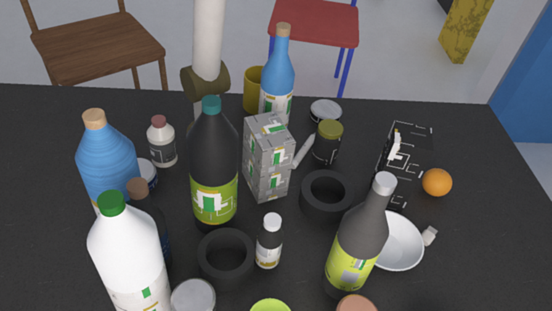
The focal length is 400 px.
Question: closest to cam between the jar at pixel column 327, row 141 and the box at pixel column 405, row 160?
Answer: The box.

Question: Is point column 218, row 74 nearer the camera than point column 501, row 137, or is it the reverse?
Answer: Point column 218, row 74.

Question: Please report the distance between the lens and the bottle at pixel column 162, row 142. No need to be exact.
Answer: 86 cm.

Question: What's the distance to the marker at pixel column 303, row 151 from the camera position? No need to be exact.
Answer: 97 cm.

